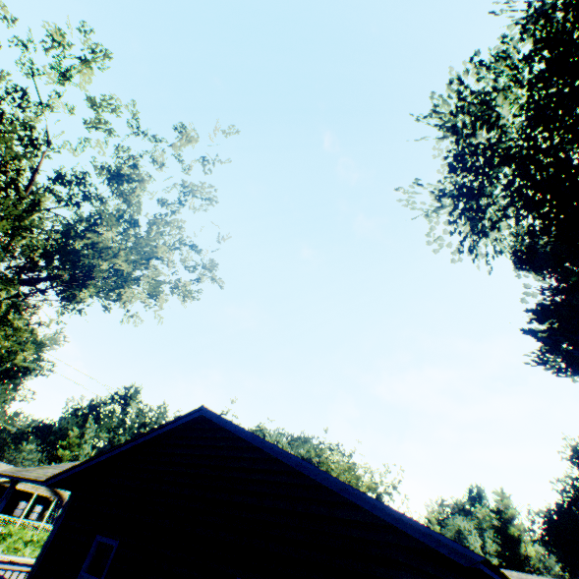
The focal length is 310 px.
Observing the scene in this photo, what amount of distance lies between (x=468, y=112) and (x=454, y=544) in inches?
569

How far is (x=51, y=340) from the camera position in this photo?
67121mm

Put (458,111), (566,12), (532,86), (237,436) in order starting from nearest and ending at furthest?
(237,436) → (566,12) → (532,86) → (458,111)

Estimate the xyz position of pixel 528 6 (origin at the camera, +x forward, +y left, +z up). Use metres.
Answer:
(12.29, -9.49, 11.28)

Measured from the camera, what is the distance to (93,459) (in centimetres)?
996

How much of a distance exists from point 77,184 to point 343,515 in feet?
45.9

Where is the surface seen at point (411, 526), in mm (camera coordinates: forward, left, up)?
(4964, -1861, -3623)

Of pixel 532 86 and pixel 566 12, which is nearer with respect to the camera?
pixel 566 12

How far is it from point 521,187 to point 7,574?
119ft

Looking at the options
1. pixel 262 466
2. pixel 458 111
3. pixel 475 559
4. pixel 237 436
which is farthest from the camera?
pixel 458 111

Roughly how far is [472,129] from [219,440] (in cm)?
1509

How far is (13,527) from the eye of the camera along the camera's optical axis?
27.5 meters

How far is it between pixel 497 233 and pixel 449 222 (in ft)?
6.78

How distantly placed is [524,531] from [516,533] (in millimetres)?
5249

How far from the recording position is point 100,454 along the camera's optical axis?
9.84m

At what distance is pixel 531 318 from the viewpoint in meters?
11.8

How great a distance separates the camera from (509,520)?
68.8 metres

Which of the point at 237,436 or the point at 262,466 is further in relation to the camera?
the point at 237,436

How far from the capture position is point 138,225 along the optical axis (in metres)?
14.1

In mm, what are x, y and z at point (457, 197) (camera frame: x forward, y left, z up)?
(13690, -7311, 4053)

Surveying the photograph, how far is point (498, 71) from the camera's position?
48.8 ft

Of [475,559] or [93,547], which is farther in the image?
[93,547]

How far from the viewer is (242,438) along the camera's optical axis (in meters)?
8.23
